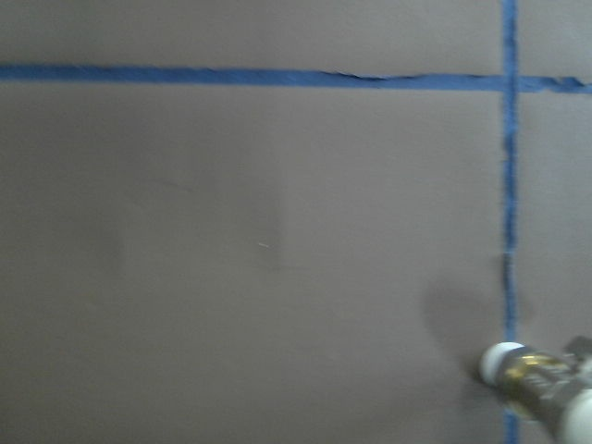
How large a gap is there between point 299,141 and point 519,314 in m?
0.179

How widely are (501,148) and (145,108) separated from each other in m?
0.221

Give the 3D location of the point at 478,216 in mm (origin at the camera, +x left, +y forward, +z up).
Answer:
(-115, 272, 5)

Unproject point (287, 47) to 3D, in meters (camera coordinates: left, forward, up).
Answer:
(0.006, 0.261, 0.107)

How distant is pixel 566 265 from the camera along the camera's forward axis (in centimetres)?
27.6

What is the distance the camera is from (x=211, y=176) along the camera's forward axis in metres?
0.263

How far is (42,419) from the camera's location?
0.265 m

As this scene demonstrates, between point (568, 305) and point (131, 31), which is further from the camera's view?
point (568, 305)

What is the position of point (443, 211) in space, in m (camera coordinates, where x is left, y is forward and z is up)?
(-0.092, 0.271, 0.008)

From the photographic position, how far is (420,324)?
0.273 meters

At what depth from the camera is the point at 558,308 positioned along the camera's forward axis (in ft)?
0.908

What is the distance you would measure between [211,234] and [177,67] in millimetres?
102

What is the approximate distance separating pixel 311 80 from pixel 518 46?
0.131 meters

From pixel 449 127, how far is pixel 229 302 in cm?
17.4

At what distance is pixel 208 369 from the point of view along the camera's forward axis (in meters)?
0.269

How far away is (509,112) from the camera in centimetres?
26.9

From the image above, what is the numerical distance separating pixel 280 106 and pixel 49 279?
6.92 inches

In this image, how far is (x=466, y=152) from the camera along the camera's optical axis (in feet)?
0.883

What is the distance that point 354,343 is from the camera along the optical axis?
272mm
